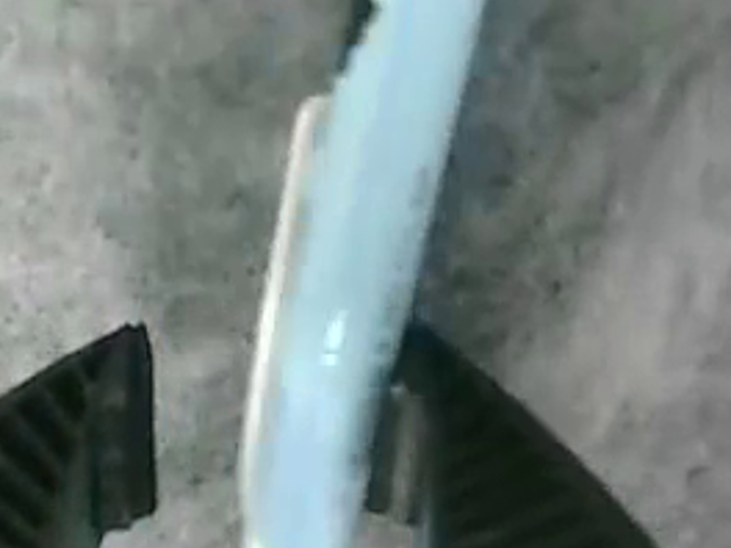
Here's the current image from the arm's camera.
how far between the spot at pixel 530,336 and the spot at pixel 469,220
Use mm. I'd say 15 mm.
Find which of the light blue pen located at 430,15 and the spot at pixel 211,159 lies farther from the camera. the spot at pixel 211,159
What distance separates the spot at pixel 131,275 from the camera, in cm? 12.2 cm.
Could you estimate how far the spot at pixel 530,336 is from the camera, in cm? 12.7 cm.
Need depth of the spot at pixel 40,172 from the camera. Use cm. 11.6 cm, roughly.
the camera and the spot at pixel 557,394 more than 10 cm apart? Yep.
